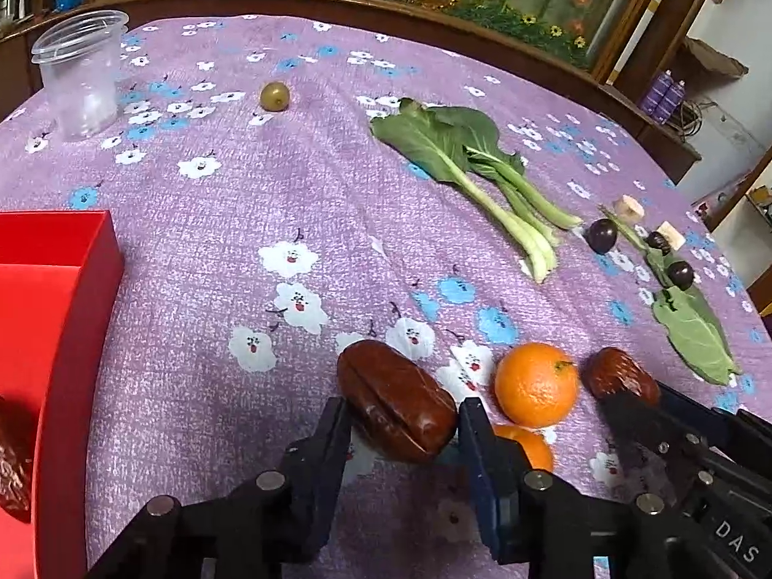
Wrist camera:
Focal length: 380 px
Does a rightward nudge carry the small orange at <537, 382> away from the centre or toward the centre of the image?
away from the centre

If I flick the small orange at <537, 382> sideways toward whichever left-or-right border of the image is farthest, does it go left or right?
left

